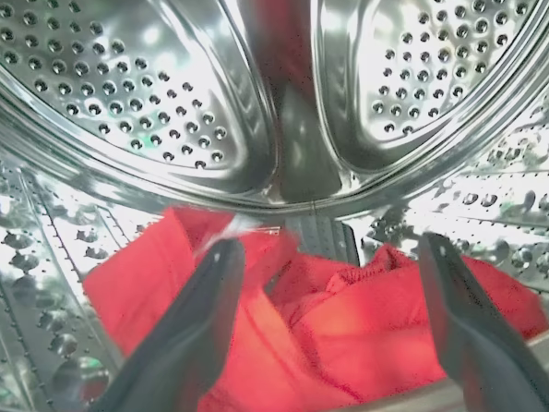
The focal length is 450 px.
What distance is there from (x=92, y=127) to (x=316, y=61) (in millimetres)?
185

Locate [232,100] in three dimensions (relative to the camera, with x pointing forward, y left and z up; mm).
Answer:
(360, 34, 84)

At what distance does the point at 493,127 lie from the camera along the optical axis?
337 mm

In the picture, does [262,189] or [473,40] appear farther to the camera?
[262,189]

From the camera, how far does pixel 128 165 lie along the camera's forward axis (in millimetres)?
393

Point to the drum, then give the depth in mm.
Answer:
(77, 59), 351 mm

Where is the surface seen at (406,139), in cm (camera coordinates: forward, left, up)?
(37.2, -11.1, 5.6)

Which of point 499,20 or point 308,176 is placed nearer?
point 499,20

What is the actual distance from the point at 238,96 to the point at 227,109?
0.049 ft

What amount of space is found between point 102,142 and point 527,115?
13.15 inches

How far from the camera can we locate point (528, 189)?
29.2 cm

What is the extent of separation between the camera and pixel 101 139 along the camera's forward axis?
38.2 centimetres

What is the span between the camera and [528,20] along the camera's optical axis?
31.0cm

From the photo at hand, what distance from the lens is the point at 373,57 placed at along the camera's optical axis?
1.095ft

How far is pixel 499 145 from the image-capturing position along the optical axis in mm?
330

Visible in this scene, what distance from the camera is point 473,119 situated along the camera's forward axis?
352 mm

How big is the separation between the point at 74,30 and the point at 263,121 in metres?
0.15
